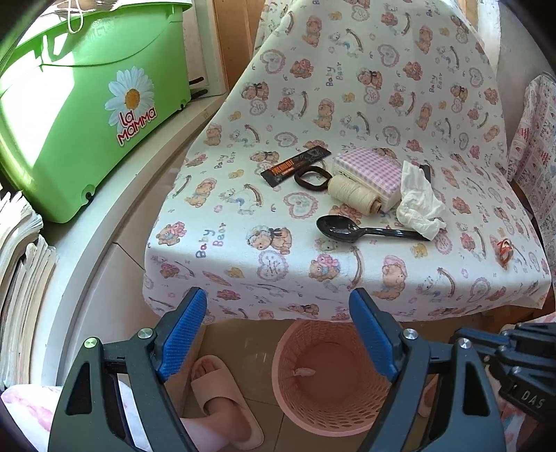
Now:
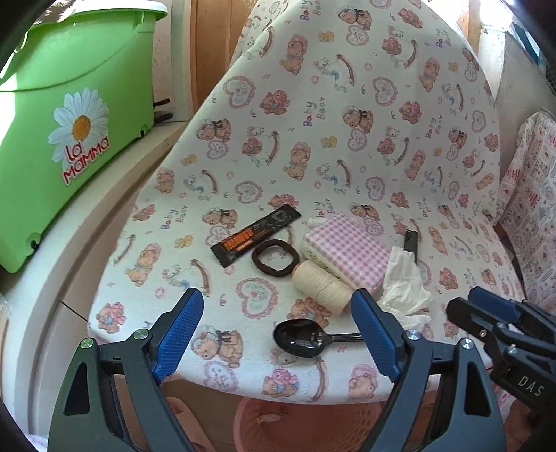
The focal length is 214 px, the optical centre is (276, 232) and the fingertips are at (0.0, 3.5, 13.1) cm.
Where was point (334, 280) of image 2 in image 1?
[360, 185]
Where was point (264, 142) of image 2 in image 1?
[296, 100]
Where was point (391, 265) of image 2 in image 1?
[404, 175]
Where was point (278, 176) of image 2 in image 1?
[310, 127]
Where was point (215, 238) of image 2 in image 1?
[263, 169]
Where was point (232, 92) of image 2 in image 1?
[268, 61]
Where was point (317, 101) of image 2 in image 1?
[335, 66]
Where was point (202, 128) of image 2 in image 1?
[245, 89]
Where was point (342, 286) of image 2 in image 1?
[367, 190]
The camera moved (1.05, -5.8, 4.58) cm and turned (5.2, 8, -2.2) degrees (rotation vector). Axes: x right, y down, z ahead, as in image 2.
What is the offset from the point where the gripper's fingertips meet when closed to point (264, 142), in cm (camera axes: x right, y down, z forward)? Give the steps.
In image 1: (296, 100)
Lens distortion: too large to triangulate
Estimated depth ≈ 23.5 cm
Right of the camera ≈ -1.4 cm
Down from the camera ≈ -10.5 cm
From the fingertips = (right, down, depth) − fingertips = (-1.4, -10.5, 23.5) − (0.0, 3.5, 13.1) = (-1.4, -14.0, 10.4) cm
Between the fingers? no
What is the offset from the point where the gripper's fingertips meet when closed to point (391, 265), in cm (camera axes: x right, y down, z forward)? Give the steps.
In image 1: (404, 175)
Lens distortion: too large to triangulate
Estimated depth ≈ 14.3 cm
Right of the camera ≈ 8.6 cm
Down from the camera ≈ 2.5 cm
From the fingertips = (right, down, depth) − fingertips = (8.6, 2.5, 14.3) − (0.0, 3.5, 13.1) = (8.6, -1.0, 1.2) cm
Between the fingers? no
